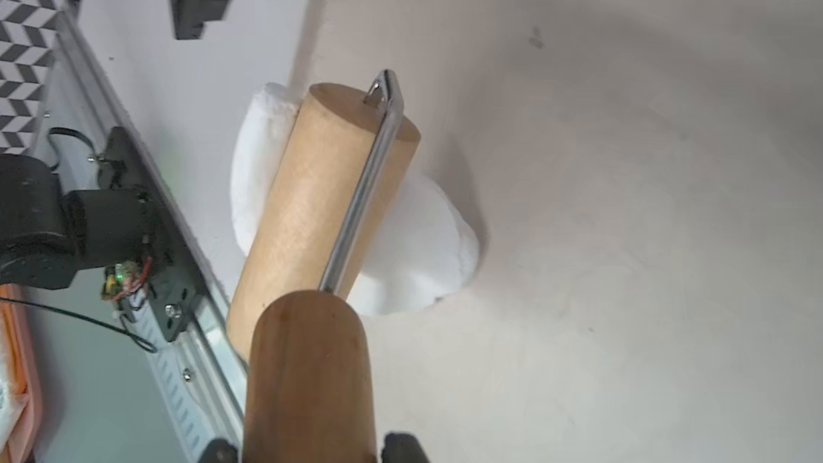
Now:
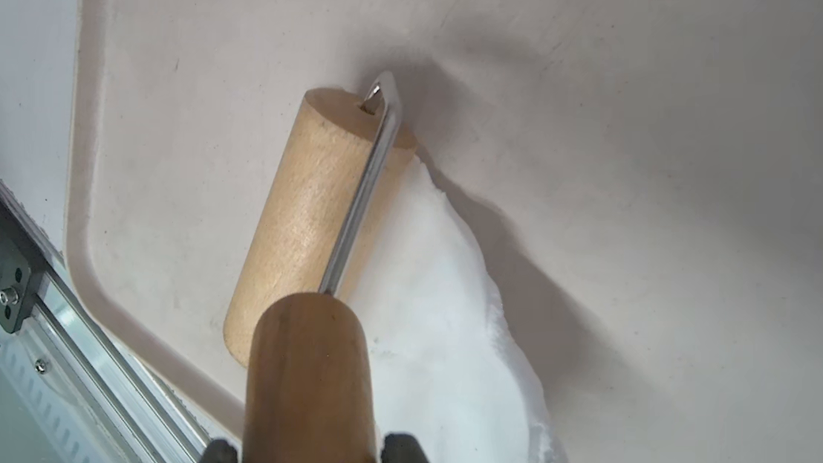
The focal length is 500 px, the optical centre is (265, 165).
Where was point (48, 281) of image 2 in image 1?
[205, 304]
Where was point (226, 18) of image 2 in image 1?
hidden
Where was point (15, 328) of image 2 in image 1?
[172, 338]
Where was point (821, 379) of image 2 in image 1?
out of view
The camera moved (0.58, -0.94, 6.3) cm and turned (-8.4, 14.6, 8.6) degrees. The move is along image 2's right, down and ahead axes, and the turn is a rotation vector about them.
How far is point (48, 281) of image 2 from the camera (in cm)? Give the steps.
Same point in image 1: (205, 304)
Lens distortion: small, but non-square pixels can throw off triangulation
Depth: about 31.9 cm
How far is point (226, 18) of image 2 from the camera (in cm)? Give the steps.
Same point in image 1: hidden, so can't triangulate
Depth: about 20.4 cm
